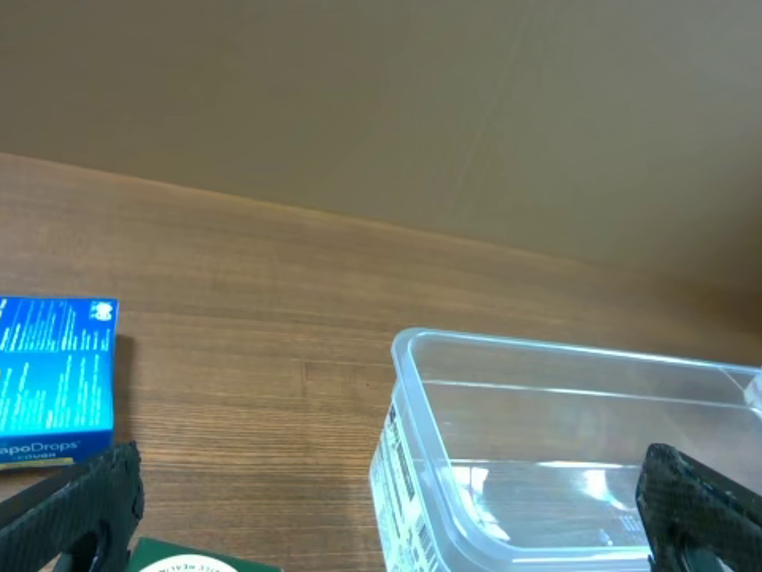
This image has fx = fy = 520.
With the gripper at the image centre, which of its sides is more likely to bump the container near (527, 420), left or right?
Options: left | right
right
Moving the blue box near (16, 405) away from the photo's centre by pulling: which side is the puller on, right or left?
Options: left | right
left
